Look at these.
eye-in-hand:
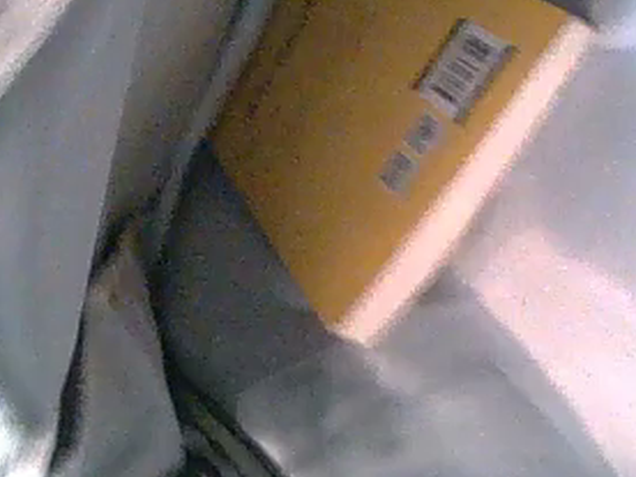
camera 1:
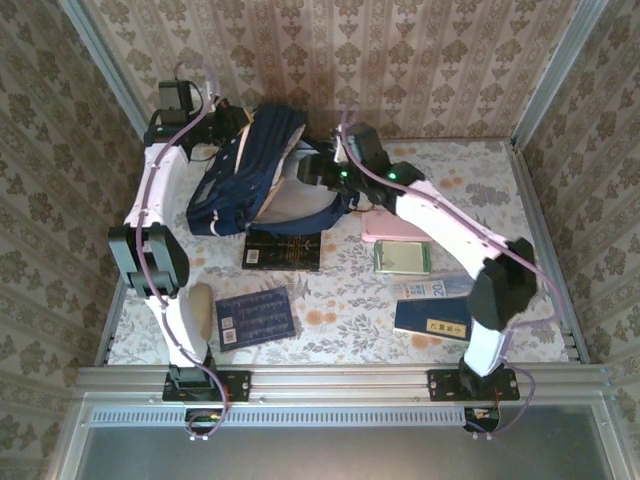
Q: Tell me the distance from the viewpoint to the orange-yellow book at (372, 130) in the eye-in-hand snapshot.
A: Approx. 33.9cm.
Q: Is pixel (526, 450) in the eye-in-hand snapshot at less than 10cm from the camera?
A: No.
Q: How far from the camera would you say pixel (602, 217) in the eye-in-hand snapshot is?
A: Approx. 29.2cm.
